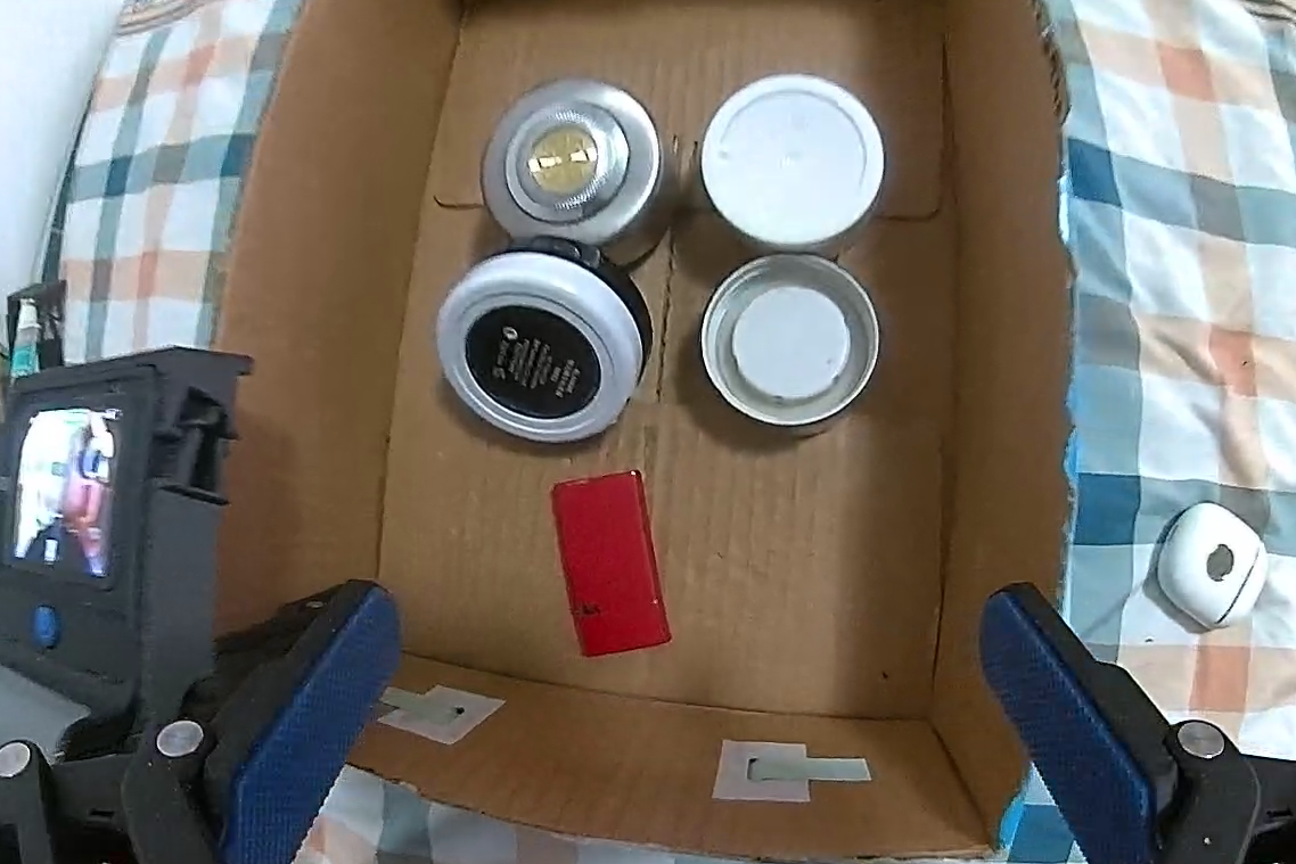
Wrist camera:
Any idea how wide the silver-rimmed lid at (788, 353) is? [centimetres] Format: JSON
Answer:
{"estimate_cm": 6.8}
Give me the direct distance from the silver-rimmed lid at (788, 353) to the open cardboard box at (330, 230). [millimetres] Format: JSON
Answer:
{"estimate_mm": 191}
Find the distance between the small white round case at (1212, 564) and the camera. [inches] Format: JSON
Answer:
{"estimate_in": 9.1}
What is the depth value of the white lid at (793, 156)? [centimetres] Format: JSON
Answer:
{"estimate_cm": 25.7}
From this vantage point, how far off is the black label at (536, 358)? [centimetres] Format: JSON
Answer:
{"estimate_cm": 25.2}
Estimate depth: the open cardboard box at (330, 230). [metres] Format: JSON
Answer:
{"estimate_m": 0.255}
